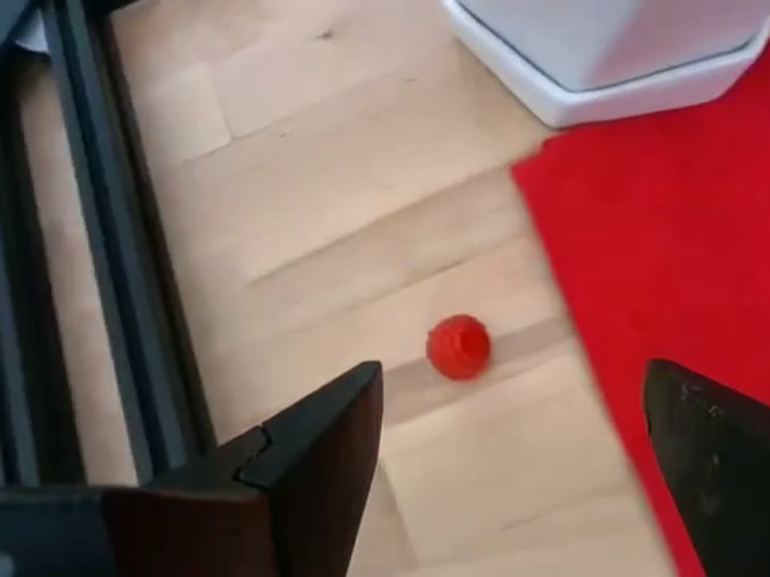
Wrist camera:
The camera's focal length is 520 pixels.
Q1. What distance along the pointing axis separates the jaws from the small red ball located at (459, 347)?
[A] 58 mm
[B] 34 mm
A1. A

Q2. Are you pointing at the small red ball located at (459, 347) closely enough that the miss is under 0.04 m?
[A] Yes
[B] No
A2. A

